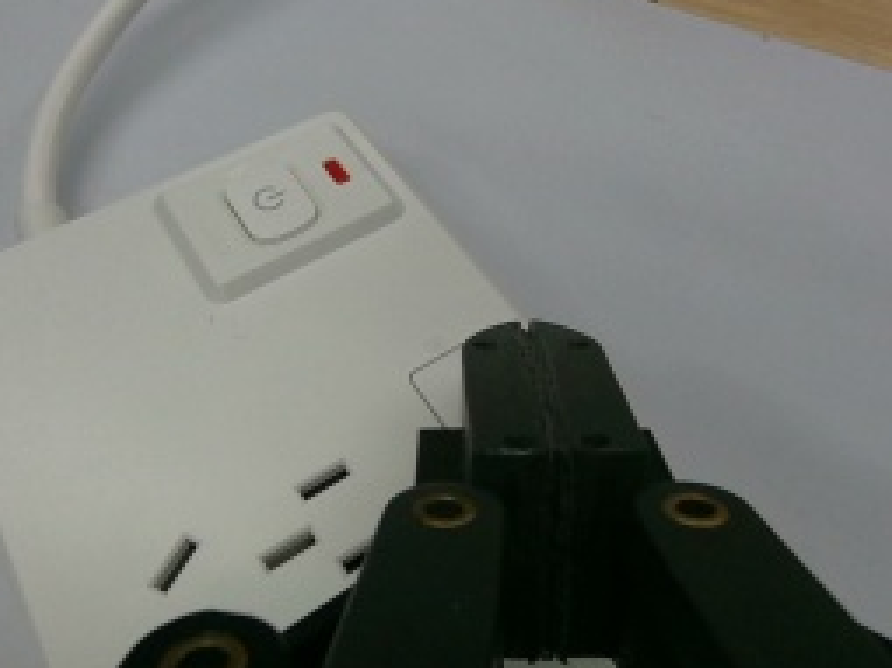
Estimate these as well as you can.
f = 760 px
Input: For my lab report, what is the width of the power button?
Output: ~12 mm
